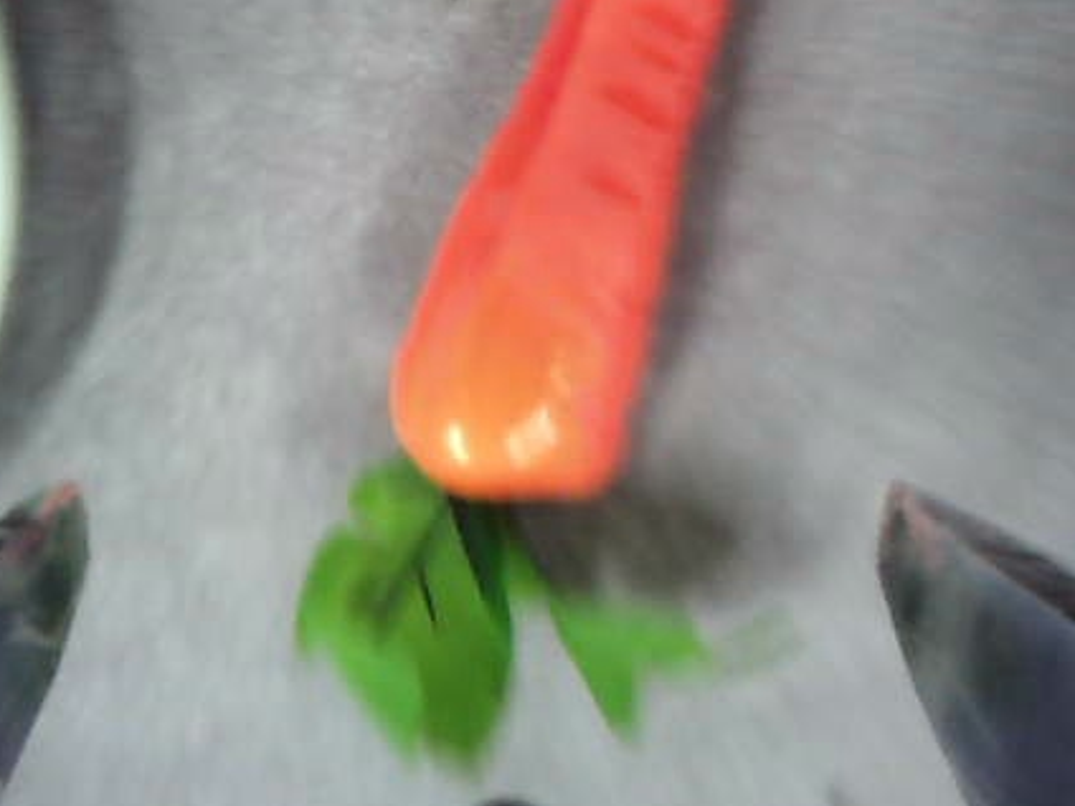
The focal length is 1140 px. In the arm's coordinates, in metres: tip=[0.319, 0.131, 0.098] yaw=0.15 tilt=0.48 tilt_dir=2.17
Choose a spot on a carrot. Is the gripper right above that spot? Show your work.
Carrot: at (586, 168)
Where the gripper would land: (555, 470)
Error right in the picture ≈ 0.005 m
Error up in the picture ≈ 0.050 m
Picture right, in the arm's axes = (cos(yaw), sin(yaw)) = (cos(0.15), sin(0.15)) = (0.989, 0.149)
Picture up, in the arm's axes = (-sin(yaw), cos(yaw)) = (-0.149, 0.989)
Move = error right × picture right + error up × picture up = 0.005 × (0.989, 0.149) + 0.050 × (-0.149, 0.989) = (-0.003, 0.050) m
New position = tip + move = (0.319, 0.131) + (-0.003, 0.050) = (0.316, 0.181) m
Length of the move = √((-0.003)² + 0.050²) = 0.050 m
Lined up (within 0.02 m)? 0.050 ≥ 0.02, so no
